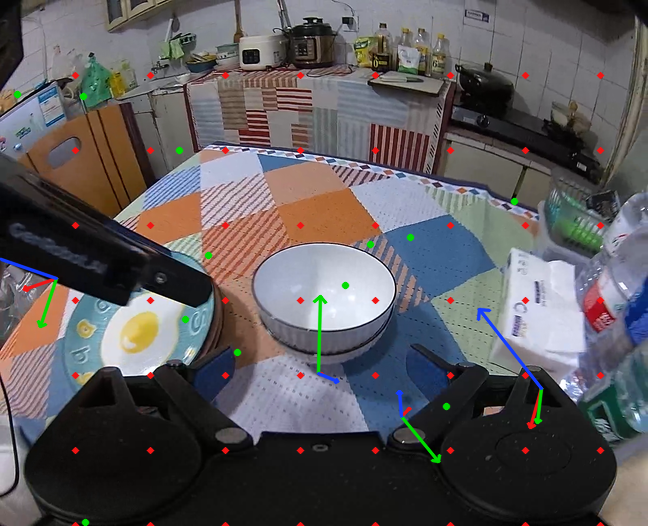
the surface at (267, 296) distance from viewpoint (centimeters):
25.9
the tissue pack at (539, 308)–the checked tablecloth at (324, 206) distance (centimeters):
32.6
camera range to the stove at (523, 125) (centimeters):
88.7
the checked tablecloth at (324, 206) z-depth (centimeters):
44.8
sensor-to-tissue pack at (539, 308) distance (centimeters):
24.1
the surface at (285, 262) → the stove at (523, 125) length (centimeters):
121.1
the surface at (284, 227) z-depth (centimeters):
42.1
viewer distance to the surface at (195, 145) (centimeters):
158.9
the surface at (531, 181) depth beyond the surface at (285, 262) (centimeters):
66.3
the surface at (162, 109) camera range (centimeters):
147.6
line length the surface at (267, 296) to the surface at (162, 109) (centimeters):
188.1
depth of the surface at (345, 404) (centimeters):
25.5
